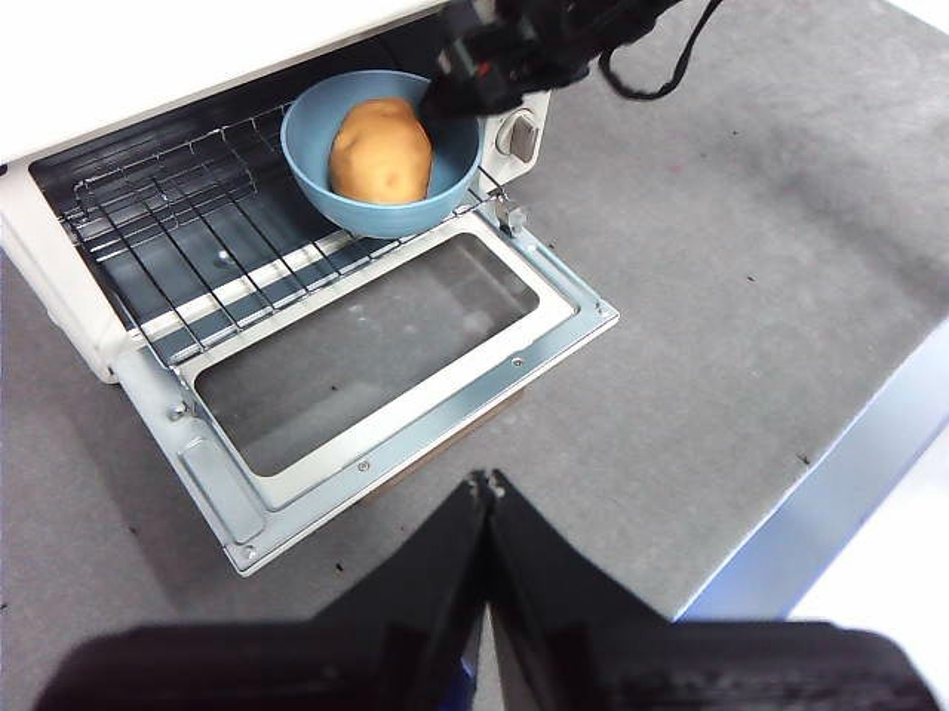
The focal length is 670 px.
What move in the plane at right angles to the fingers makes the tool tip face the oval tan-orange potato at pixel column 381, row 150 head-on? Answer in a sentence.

The in-plane displacement between the gripper axis and the oval tan-orange potato at pixel column 381, row 150 amounts to 0.063 metres to the left and 0.045 metres up.

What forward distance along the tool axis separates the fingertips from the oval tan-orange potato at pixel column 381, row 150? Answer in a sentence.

Moving straight along its axis, the tool tip reaches the level of the oval tan-orange potato at pixel column 381, row 150 after 0.315 metres.

